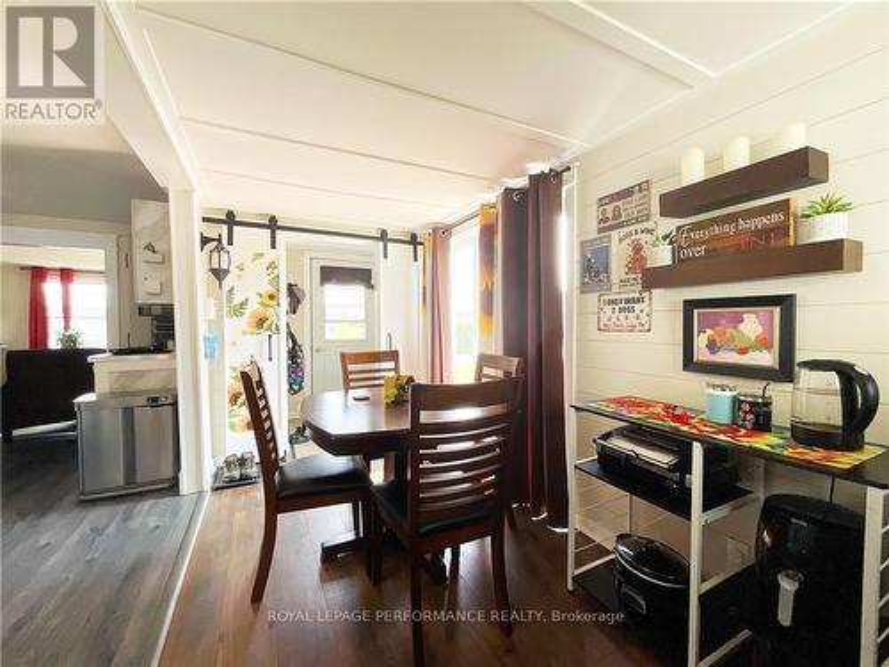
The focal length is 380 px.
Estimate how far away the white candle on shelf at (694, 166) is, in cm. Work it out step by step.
Endpoints: (692, 148), (692, 183)
Physical size ≈ 14.8 cm
Size in pixels = 183 − 148 = 35 px
Depth = focal length × physical size / size in pixels = 380 × 14.8 / 35 = 160.7 cm
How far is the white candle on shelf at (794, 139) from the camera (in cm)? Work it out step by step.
Endpoints: (792, 123), (792, 150)
Physical size ≈ 9.5 cm
Size in pixels = 150 − 123 = 27 px
Depth = focal length × physical size / size in pixels = 380 × 9.5 / 27 = 133.7 cm
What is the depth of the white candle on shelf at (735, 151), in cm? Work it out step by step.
Endpoints: (736, 137), (736, 168)
Physical size ≈ 12.1 cm
Size in pixels = 168 − 137 = 31 px
Depth = focal length × physical size / size in pixels = 380 × 12.1 / 31 = 148.3 cm
